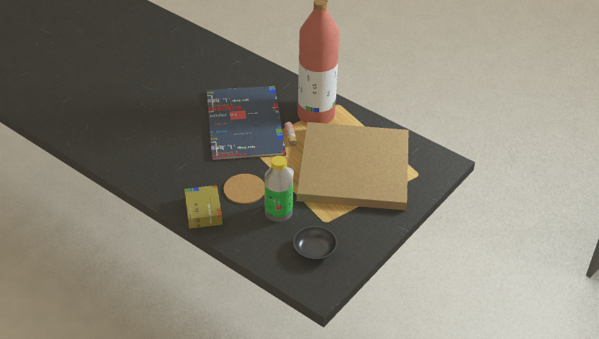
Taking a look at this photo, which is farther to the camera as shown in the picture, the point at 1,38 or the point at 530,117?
the point at 530,117

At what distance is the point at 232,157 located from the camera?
82.06 inches

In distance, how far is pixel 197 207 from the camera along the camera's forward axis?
193.4cm

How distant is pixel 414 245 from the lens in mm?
2714

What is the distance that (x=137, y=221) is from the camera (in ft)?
9.065

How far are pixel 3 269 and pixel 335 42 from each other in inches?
47.87

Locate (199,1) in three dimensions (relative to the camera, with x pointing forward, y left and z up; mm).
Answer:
(3616, 386, 651)

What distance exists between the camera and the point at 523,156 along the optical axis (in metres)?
3.002

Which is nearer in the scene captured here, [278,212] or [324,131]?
[278,212]

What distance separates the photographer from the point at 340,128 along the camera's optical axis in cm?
213.1

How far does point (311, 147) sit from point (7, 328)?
3.297 feet

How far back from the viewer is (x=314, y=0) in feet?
6.541

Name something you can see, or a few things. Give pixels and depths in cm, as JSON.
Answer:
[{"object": "bottle", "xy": [278, 191], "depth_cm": 188.8}, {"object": "box", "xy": [203, 206], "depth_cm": 193.6}]

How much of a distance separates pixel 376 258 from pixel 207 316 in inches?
30.70

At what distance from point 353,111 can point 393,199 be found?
323 millimetres

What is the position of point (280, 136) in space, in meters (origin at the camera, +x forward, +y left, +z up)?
(2.129, 0.043, 0.075)

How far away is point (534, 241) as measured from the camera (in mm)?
2733

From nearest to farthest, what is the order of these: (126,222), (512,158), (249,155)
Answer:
(249,155)
(126,222)
(512,158)
